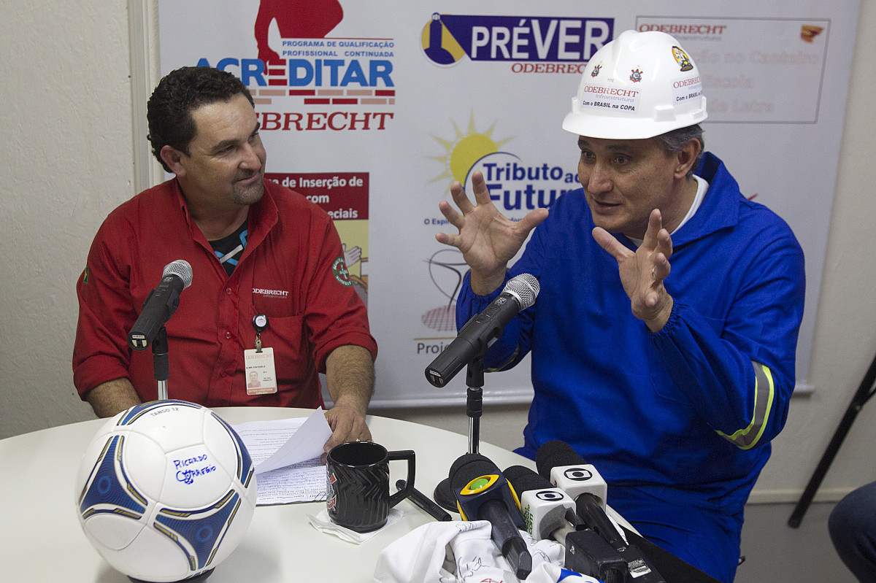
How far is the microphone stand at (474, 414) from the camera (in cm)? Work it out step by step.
Edge pixels: (482, 360), (444, 507)
Physical size across the view ≈ 26.3 cm
Size in the image = √((482 - 444)² + (507 - 360)²) = 152 px
Focal length ≈ 730 px
Distance from the camera = focal length · physical size / size in the image = 730 · 26.3 / 152 = 126.3 cm
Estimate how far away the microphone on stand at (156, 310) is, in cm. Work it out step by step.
Edge pixels: (186, 261), (134, 350)
Physical size across the view ≈ 18.4 cm
Size in the image = √((186 - 134)² + (350 - 261)²) = 103 px
Distance from the camera = focal length · physical size / size in the image = 730 · 18.4 / 103 = 130.4 cm
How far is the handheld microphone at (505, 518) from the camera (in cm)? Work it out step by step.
Edge pixels: (456, 460), (530, 572)
Physical size across the view ≈ 20.3 cm
Size in the image = √((530 - 456)² + (572 - 460)²) = 134 px
Distance from the camera = focal length · physical size / size in the image = 730 · 20.3 / 134 = 110.6 cm
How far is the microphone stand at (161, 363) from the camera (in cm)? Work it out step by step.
Edge pixels: (161, 326), (164, 400)
Physical size across the view ≈ 13.5 cm
Size in the image = √((164 - 161)² + (400 - 326)²) = 74 px
Distance from the camera = focal length · physical size / size in the image = 730 · 13.5 / 74 = 133.2 cm
